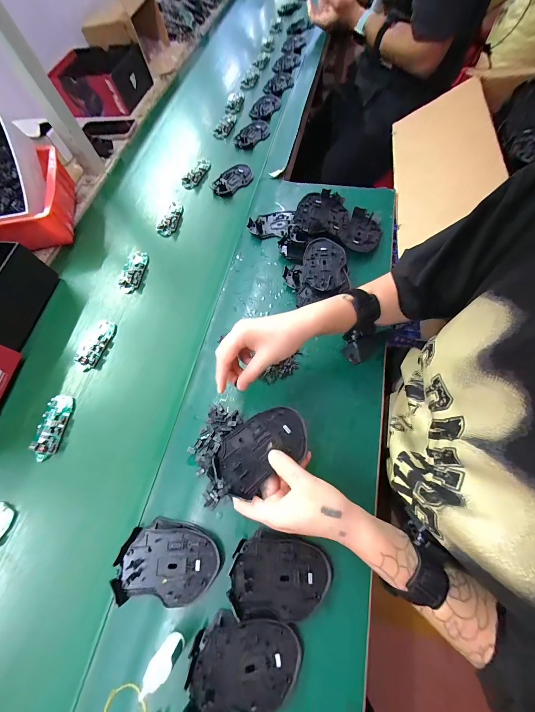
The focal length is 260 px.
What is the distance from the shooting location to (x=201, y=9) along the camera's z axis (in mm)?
944

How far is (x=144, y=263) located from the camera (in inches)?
21.33

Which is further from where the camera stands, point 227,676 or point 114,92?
point 114,92

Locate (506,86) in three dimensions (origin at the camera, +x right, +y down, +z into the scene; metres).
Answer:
(0.520, -0.587, 0.573)

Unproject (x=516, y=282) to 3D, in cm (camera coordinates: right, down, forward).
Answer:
(19.9, -5.9, 21.1)

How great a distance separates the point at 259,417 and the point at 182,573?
0.677 ft

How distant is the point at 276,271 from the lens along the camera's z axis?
1.648ft

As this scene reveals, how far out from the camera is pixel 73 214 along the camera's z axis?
61.1 cm

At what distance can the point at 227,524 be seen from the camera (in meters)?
0.340

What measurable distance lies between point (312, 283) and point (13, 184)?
60.2 centimetres

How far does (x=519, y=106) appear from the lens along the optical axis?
54.9 centimetres

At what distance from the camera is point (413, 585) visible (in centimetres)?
25.9

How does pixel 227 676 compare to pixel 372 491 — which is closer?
pixel 227 676

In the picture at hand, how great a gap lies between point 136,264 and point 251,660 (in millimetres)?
620

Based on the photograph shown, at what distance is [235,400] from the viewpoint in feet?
1.332

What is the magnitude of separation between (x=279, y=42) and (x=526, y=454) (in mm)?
1290

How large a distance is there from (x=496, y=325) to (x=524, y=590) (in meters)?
0.182

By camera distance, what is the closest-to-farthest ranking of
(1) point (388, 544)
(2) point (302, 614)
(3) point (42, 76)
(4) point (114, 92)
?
1. (1) point (388, 544)
2. (2) point (302, 614)
3. (3) point (42, 76)
4. (4) point (114, 92)

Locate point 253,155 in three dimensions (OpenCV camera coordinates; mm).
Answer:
(-36, -521, 686)

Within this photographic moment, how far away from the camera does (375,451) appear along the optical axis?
382 mm

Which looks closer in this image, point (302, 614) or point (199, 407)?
point (302, 614)

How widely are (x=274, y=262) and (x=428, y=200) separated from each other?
637 mm

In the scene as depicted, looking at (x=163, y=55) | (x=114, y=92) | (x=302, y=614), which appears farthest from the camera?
(x=163, y=55)
